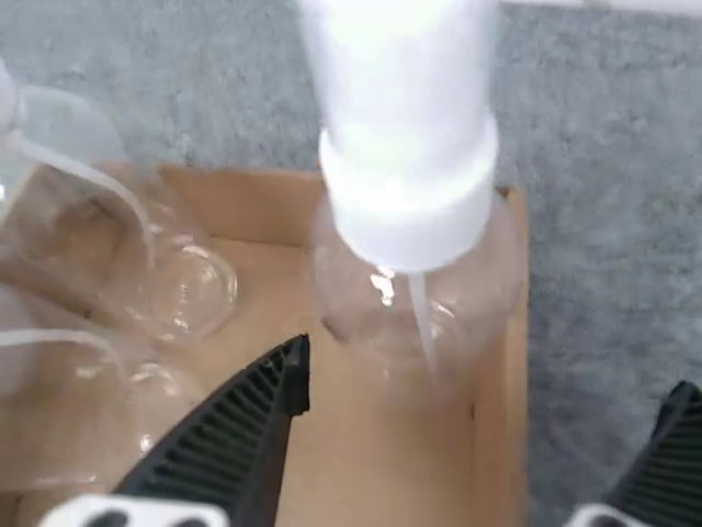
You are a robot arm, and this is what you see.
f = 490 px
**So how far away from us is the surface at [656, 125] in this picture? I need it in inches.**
9.3in

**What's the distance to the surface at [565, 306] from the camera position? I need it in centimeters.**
20.7cm

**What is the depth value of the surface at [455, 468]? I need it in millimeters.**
185mm

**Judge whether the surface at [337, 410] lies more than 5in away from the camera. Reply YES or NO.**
YES

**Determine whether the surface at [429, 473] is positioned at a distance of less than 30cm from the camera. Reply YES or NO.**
YES

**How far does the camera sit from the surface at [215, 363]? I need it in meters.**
0.205m

